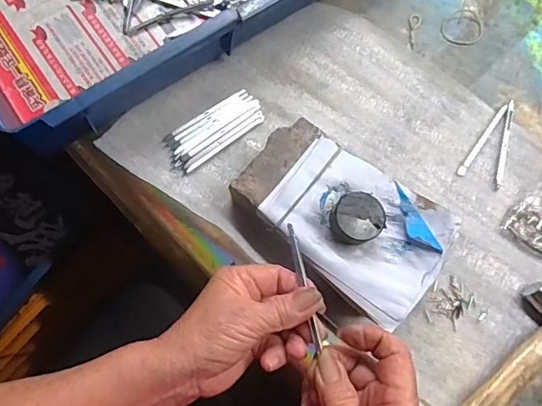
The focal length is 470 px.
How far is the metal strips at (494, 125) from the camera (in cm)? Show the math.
Edge pixels: (513, 100), (457, 176)
Actual span: about 8.9 cm
Span in the image = sqrt((513 - 457)^2 + (176 - 100)^2) = 94 px
Depth = focal length * actual span / span in the image = 470 * 8.9 / 94 = 44.5 cm
